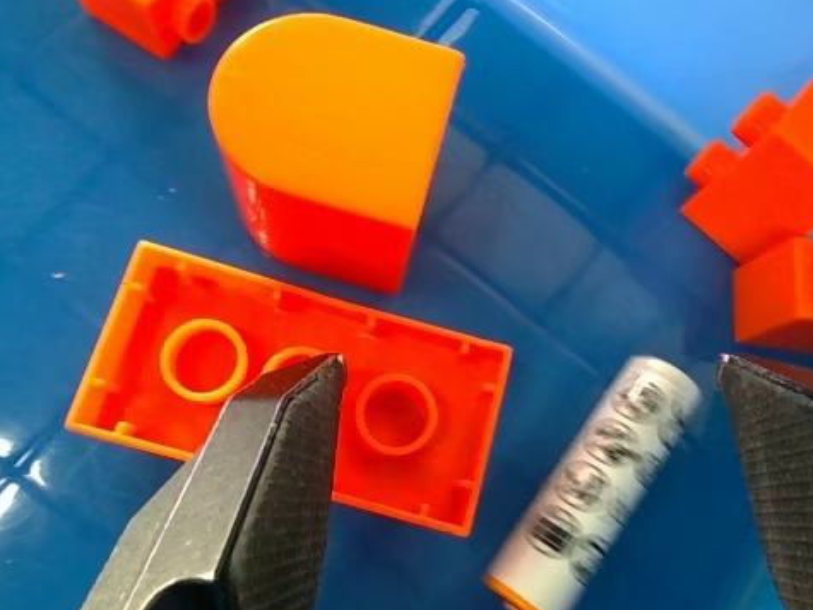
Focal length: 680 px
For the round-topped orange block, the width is four centimetres.
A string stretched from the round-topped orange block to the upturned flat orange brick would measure three centimetres.
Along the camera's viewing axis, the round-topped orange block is eleven centimetres out.
